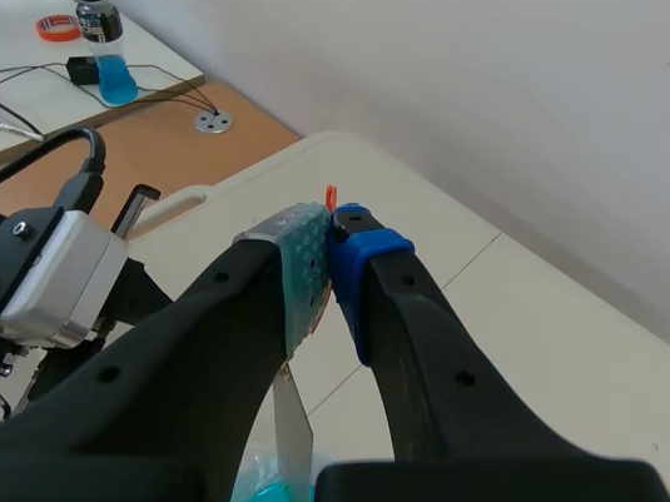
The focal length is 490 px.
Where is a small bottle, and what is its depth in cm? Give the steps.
Pixel: (100, 21)
Opposite edges: (89, 47), (122, 38)
Apparent span = √((122 − 89)² + (47 − 38)²) = 34 px
Real span ≈ 6.3 cm
Distance from the camera = focal length × real span / apparent span = 490 × 6.3 / 34 = 90.8 cm
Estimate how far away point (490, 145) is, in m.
0.692
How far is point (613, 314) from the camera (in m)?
0.512
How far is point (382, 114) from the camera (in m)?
0.801
